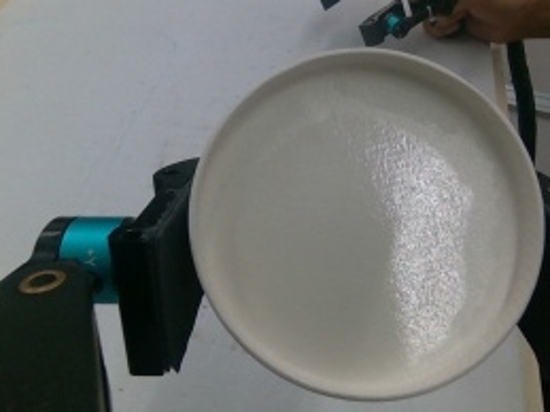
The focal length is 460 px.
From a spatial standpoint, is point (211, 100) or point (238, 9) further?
point (238, 9)

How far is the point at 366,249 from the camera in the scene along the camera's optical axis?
0.080 metres

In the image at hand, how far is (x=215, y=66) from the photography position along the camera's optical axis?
430mm

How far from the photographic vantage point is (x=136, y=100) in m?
0.403

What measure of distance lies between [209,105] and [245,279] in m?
0.338

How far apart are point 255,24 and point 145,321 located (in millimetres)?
447

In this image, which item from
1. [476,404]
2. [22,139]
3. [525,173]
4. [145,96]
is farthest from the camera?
[145,96]

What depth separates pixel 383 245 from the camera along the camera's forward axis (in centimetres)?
8.0

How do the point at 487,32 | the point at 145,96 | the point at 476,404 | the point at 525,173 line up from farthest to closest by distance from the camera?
the point at 487,32, the point at 145,96, the point at 476,404, the point at 525,173

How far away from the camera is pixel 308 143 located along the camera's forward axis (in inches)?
3.31

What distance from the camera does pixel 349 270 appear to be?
0.261 ft

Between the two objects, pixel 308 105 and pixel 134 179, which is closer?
pixel 308 105

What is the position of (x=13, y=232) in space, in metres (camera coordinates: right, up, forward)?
(-0.177, -0.018, 0.323)

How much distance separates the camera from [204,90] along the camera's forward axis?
411 mm

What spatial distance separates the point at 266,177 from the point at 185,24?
439 mm

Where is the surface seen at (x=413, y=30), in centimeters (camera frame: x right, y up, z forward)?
(14.6, 18.6, 47.0)

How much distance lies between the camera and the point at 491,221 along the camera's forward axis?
79mm

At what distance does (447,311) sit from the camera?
0.252 feet

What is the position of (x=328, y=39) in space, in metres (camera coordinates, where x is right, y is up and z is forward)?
(0.055, 0.170, 0.459)

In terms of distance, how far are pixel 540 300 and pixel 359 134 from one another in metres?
0.044

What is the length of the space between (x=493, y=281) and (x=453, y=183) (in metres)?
0.018

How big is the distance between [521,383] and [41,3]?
1.830 ft

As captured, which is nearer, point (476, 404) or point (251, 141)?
point (251, 141)
